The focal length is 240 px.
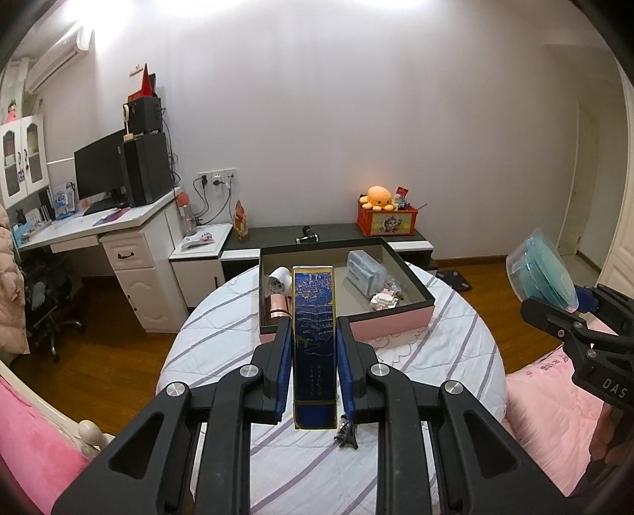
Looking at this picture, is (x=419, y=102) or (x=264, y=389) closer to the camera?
(x=264, y=389)

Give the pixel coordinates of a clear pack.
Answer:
[364,271]

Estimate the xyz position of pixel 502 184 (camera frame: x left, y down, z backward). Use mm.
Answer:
(-1577, -632, -1479)

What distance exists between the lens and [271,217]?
1.499 meters

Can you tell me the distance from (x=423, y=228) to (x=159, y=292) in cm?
174.4

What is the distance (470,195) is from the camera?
5.006 feet

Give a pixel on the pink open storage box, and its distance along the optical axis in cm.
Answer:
(396, 323), 36.1 cm

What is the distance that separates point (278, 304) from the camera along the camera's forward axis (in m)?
0.379

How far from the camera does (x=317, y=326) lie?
104 mm

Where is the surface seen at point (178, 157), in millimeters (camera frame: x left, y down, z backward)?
(805, -632, -1234)

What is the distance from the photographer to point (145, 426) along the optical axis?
1.77 inches

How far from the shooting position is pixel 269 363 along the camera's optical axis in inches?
3.17

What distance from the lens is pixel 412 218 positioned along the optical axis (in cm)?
135.0

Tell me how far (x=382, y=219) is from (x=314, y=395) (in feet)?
4.396

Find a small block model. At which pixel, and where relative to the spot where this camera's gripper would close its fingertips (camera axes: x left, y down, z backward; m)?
[386,297], offset (-0.131, 0.029, -0.278)

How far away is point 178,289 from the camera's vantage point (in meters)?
1.247

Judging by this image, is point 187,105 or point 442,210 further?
point 442,210

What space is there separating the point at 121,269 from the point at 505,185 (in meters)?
2.731

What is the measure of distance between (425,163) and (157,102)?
168.9 cm
